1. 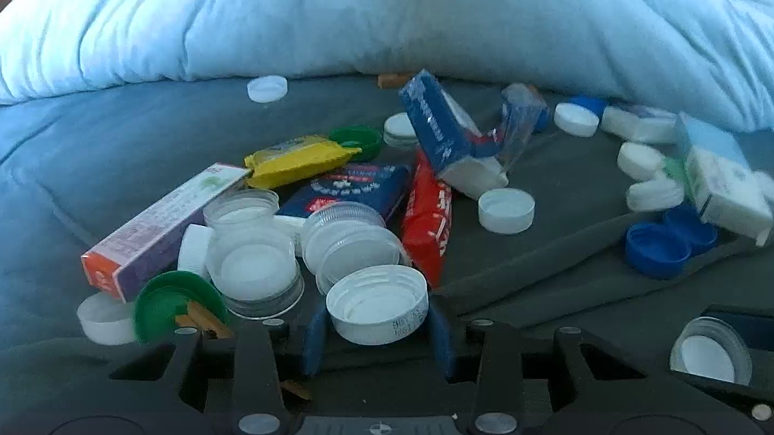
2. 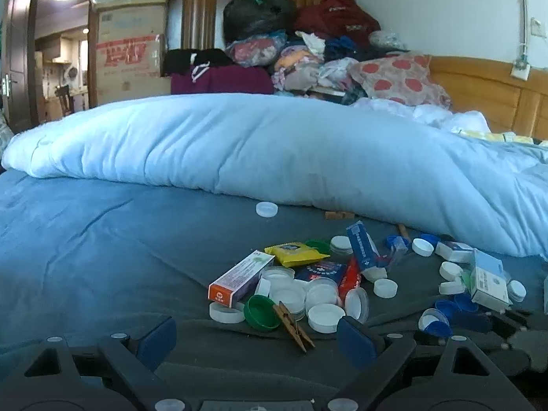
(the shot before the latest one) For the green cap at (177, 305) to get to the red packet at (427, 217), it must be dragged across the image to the right.
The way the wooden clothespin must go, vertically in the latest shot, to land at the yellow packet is up.
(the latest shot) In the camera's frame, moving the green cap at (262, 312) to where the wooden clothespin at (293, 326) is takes 1.2 inches right, 0.5 inches down and 0.3 inches back.
